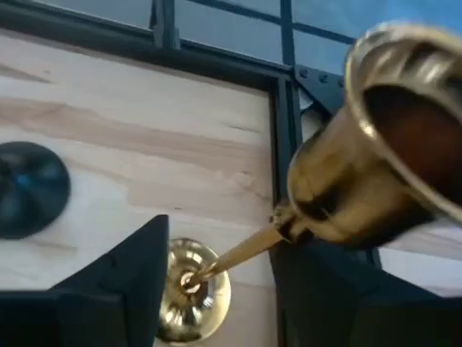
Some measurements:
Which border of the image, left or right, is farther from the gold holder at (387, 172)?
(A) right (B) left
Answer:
B
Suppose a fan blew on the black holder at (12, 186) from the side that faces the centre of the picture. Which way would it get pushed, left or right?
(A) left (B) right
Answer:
A
